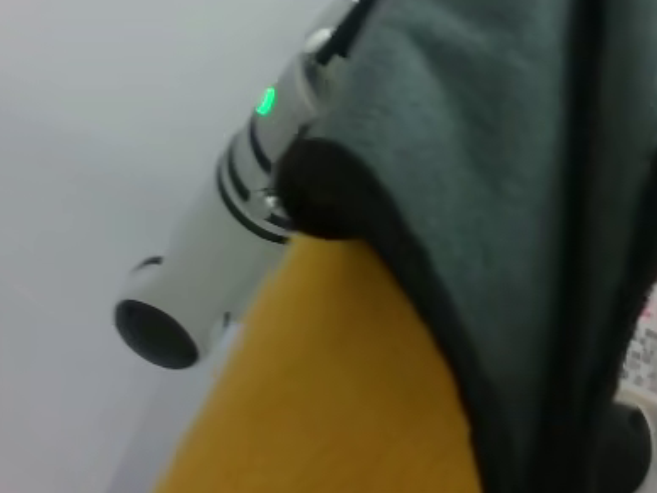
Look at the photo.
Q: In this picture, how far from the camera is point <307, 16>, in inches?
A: 32.5
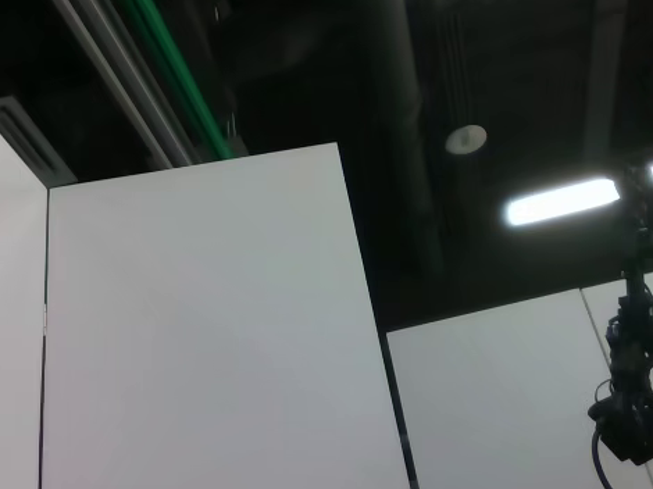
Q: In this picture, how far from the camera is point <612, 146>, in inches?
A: 156.9
